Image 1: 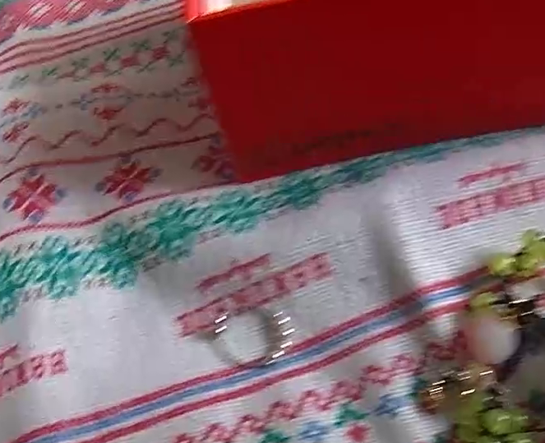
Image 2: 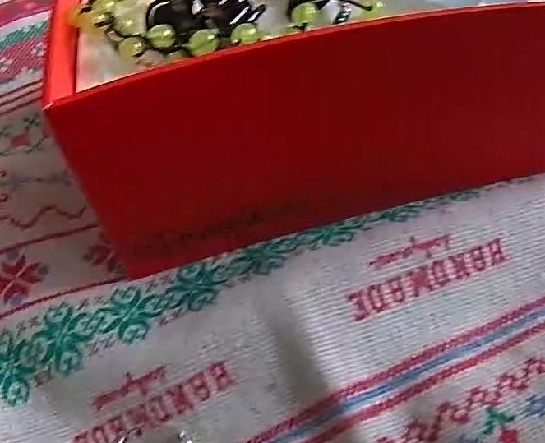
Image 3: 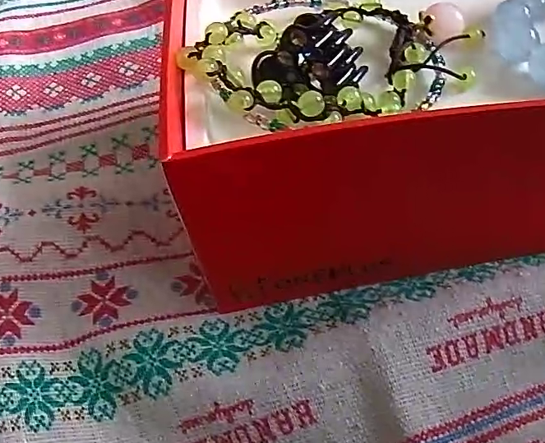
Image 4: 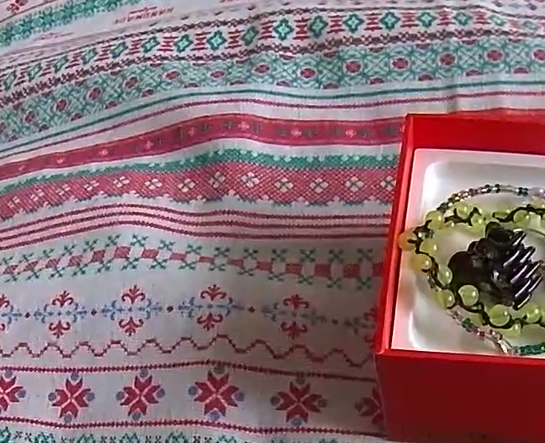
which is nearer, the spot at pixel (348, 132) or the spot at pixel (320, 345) The spot at pixel (320, 345).
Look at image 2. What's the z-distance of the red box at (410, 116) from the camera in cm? 13.3 centimeters.
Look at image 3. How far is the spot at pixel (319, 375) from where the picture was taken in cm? 14.6 centimeters.
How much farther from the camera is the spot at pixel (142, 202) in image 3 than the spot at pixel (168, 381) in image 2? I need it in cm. 5.6 centimeters.
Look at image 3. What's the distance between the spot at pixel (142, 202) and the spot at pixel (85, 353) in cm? 5.3 centimeters.
